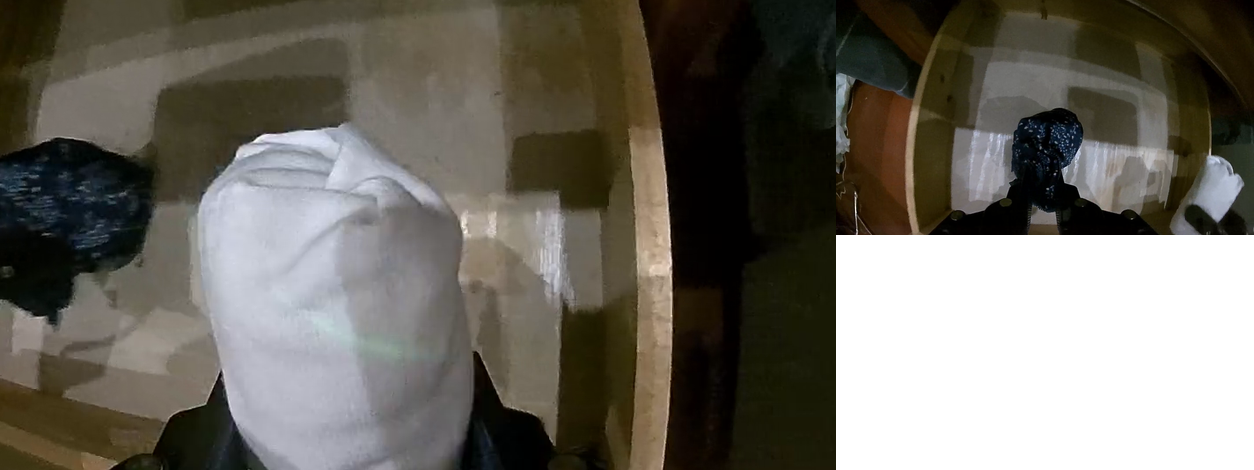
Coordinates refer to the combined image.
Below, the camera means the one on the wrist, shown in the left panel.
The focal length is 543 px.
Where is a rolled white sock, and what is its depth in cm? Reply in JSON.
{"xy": [339, 333], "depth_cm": 8.1}
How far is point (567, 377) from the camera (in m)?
0.191
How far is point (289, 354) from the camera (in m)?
0.083
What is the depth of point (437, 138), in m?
0.222
